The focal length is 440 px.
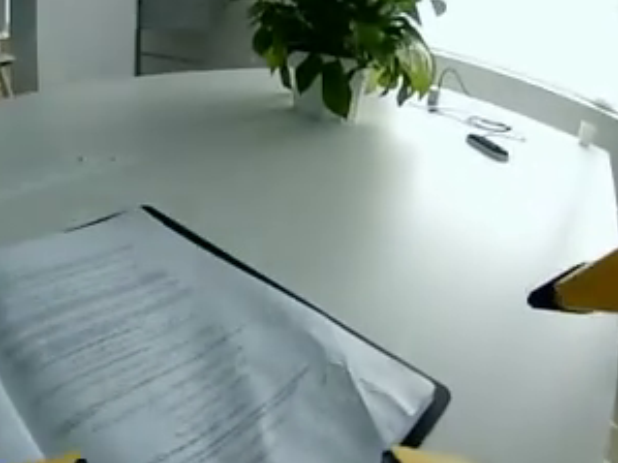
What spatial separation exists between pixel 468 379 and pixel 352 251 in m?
0.162

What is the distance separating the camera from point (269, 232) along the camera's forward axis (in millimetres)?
393

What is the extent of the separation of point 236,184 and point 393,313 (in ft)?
0.804

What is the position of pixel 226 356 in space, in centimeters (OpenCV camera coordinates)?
(-4.5, 7.0, 23.4)

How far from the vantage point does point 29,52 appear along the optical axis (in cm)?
214.8

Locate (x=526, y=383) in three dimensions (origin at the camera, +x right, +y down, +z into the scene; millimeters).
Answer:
(157, 101, 266)

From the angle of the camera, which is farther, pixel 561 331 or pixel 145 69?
pixel 145 69

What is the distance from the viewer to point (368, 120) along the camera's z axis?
0.888 m

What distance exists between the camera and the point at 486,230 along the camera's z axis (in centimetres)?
48.2

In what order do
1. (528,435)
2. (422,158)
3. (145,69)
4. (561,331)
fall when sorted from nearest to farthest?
(528,435), (561,331), (422,158), (145,69)

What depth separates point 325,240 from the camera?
397 millimetres

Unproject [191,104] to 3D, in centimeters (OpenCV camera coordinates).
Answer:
(-22.6, -25.5, 81.6)

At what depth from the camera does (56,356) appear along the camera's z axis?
204mm

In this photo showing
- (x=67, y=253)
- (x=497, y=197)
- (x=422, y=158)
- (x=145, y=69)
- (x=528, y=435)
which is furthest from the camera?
(x=145, y=69)

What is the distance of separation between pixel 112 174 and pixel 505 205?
516 millimetres

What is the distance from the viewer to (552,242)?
495 millimetres

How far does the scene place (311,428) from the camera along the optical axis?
19.8 centimetres

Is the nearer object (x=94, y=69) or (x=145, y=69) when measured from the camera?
(x=94, y=69)

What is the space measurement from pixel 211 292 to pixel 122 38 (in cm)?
290.6

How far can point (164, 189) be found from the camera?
44.4 cm

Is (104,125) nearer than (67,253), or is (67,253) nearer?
(67,253)

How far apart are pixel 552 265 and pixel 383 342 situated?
0.902 feet

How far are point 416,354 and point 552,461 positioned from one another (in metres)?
0.120
